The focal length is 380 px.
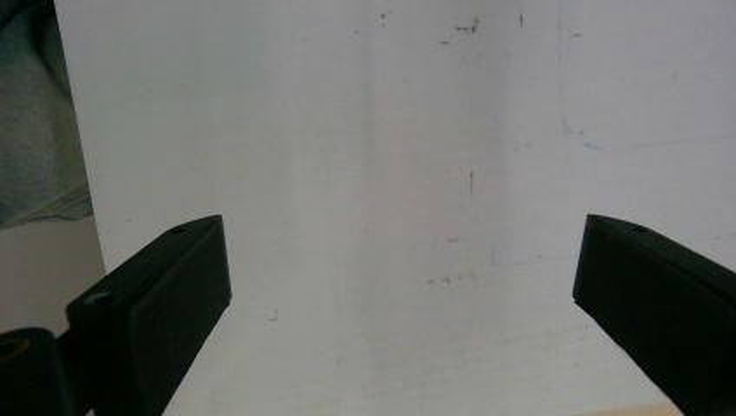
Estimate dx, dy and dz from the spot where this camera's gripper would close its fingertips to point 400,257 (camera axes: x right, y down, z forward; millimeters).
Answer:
(13, 27, 139)

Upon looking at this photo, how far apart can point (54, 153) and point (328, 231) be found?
0.822ft

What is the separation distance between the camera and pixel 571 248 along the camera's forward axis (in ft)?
0.85

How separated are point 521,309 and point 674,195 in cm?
13.3

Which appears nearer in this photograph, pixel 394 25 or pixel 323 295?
pixel 394 25

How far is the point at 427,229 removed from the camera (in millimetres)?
250

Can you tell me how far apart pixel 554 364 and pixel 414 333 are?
0.11m

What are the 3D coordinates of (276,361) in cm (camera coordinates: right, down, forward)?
(-6.1, 10.4, 25.4)

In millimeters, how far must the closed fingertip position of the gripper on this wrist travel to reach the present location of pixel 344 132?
138

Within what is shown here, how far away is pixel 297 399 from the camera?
259mm

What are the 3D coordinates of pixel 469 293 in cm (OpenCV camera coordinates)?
(7.0, 5.9, 25.9)

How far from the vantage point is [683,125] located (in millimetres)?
255

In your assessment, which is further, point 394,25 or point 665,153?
point 665,153

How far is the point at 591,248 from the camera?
0.09 m

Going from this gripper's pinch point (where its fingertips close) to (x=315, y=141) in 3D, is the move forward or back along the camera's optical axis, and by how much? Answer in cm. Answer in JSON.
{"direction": "forward", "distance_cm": 12.4}

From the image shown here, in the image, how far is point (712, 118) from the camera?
0.839 feet

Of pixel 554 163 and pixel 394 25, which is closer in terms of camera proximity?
pixel 394 25

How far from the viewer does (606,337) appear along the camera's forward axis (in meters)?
0.27

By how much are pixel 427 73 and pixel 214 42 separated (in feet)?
0.43

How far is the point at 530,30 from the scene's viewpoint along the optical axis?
0.24 metres

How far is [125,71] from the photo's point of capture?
0.730ft

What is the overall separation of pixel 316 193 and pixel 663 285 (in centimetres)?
19.2

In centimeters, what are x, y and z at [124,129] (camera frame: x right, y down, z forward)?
(-14.7, -4.8, 22.7)

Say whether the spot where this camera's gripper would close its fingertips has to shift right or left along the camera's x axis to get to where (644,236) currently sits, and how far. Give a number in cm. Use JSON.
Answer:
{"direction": "right", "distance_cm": 5.2}
